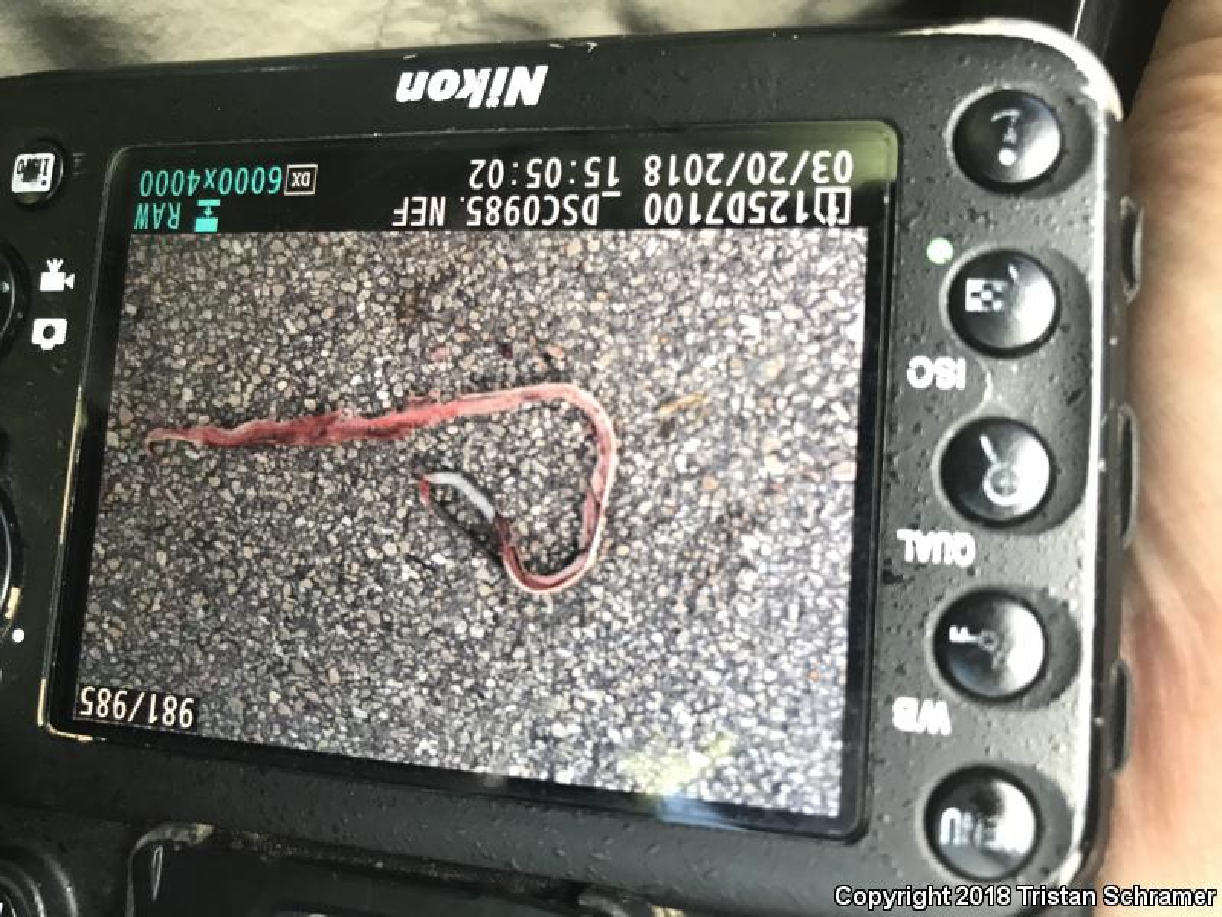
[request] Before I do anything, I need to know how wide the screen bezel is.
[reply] It's about 69 mm across.
